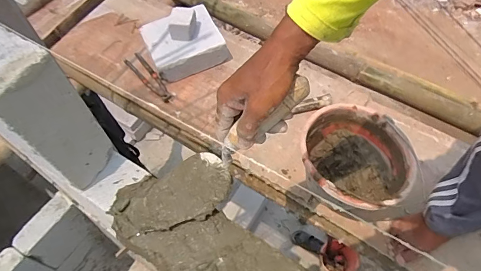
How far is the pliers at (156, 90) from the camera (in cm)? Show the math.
Edges: (126, 59), (166, 102)
Actual size parallel to the image plane ≈ 17.8 cm
Size in pixels = sqrt((166 - 126)^2 + (102 - 59)^2) = 59 px
Focal length ≈ 370 px
Depth = focal length * actual size / size in pixels = 370 * 17.8 / 59 = 111.6 cm
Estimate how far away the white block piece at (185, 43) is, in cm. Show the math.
Edges: (151, 57), (218, 27)
Actual size parallel to the image plane ≈ 22.1 cm
Size in pixels = sqrt((218 - 151)^2 + (57 - 27)^2) = 73 px
Depth = focal length * actual size / size in pixels = 370 * 22.1 / 73 = 112.0 cm
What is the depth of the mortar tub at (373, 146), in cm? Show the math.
Edges: (301, 157), (417, 157)
Actual size parallel to the image plane ≈ 26.1 cm
Size in pixels = 417 - 301 = 116 px
Depth = focal length * actual size / size in pixels = 370 * 26.1 / 116 = 83.2 cm
